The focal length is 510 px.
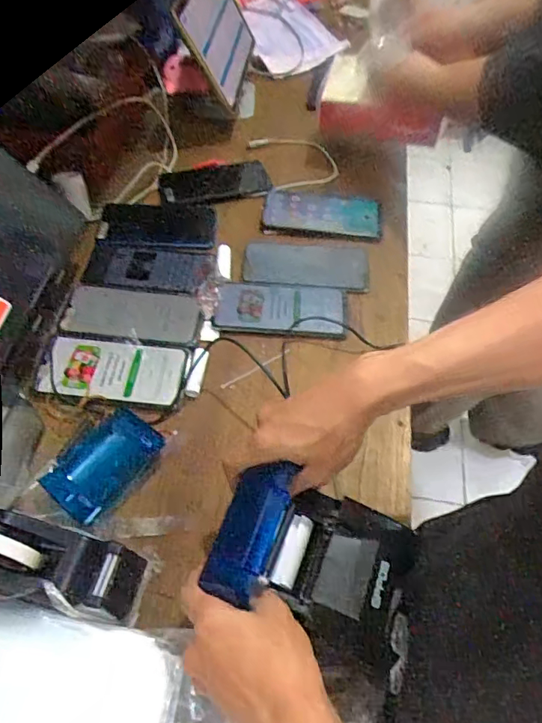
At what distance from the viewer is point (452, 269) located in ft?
5.488

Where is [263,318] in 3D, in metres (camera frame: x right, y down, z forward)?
(-0.009, -0.053, 0.627)

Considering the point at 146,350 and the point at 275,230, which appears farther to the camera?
the point at 275,230

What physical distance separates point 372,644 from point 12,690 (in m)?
0.271

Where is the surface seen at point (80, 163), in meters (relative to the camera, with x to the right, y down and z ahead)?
(-0.372, -0.386, 1.001)

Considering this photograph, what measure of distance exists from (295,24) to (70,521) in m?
1.006

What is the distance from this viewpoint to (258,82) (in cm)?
93.9

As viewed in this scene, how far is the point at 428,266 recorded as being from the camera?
5.506ft

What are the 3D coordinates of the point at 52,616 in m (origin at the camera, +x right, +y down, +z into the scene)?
(-0.179, 0.209, 0.420)

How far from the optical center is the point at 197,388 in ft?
1.879

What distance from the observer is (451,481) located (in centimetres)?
126.7

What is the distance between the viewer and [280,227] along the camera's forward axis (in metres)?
0.713

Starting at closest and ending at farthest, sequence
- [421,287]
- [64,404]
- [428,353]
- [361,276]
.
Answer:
[428,353] < [64,404] < [361,276] < [421,287]

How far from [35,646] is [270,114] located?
92.5cm

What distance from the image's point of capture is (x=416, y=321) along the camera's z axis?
1559 mm

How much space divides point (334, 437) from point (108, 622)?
245mm

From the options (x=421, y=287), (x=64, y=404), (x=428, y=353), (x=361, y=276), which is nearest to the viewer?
(x=428, y=353)

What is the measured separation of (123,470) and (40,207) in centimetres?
34.2

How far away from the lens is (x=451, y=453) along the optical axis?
126.3 cm

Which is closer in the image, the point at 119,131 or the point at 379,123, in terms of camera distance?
the point at 379,123

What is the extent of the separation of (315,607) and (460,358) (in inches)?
8.53

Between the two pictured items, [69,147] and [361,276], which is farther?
[69,147]

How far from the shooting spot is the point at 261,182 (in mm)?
750
